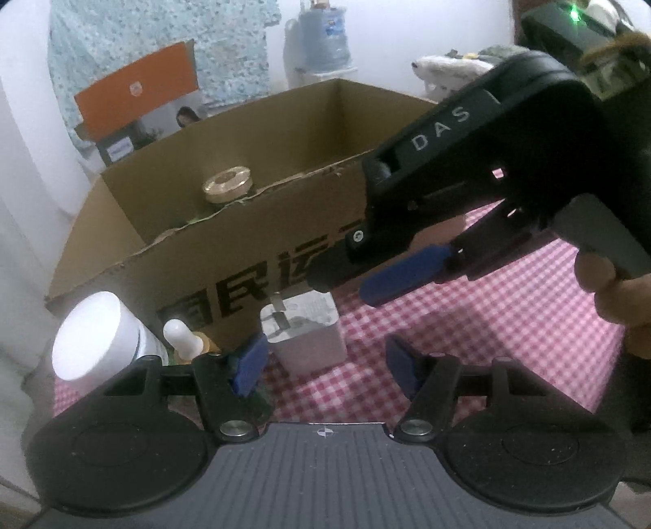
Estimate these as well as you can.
Seen from the camera, the point at (340, 307) lies further off than the point at (358, 434) by about sixteen centimetres.
The point at (232, 298) has a depth from the camera of seventeen centimetres.
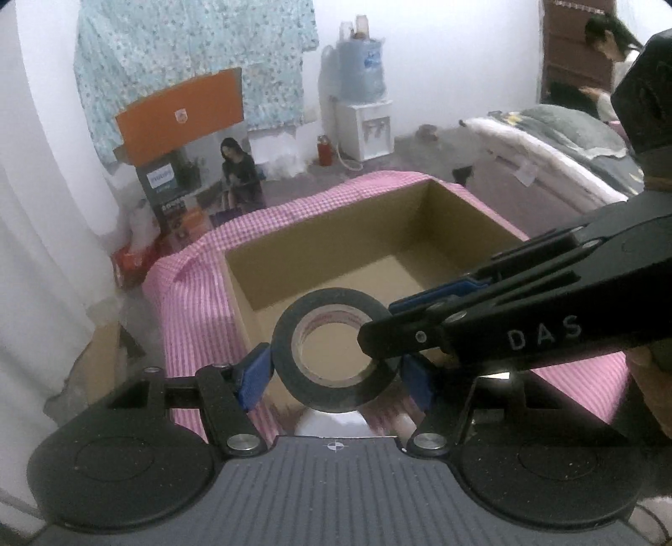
Seen from the camera, the point at (482, 27) lies further off than the point at (466, 403) by about one hundred fifty-two centimetres.
The point at (279, 358) has a depth from the camera of fourteen centimetres.
